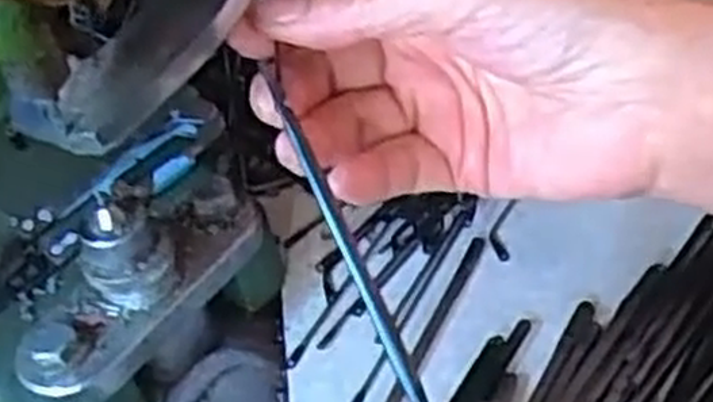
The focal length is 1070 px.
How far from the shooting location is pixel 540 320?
0.309 m

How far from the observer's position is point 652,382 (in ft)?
0.924

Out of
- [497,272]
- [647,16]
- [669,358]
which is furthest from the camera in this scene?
[497,272]

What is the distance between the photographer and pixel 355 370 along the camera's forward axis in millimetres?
307

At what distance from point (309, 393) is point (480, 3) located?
11.9 centimetres

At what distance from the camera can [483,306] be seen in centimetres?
31.6

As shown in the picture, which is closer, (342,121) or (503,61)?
(503,61)

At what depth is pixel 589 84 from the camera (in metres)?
0.267

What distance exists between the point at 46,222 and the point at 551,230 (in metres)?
0.153

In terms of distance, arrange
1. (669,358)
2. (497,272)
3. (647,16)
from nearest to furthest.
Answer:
1. (647,16)
2. (669,358)
3. (497,272)

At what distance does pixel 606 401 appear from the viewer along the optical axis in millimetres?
280

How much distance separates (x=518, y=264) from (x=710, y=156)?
75 millimetres

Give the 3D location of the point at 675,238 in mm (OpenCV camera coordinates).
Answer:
(97, 11, 320)

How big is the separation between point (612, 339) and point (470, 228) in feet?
0.201

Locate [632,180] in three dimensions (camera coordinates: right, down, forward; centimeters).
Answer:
(7.3, -0.6, 28.1)

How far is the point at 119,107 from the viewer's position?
0.852 ft

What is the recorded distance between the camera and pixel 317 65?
0.302 metres

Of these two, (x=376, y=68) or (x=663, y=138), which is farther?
(x=376, y=68)

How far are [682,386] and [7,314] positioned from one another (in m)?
0.188

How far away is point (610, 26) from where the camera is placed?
0.261 metres

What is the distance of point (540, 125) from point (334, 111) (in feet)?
0.191

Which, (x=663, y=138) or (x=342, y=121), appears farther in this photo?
(x=342, y=121)

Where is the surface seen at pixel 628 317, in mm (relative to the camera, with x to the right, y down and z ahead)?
(78, 33, 300)
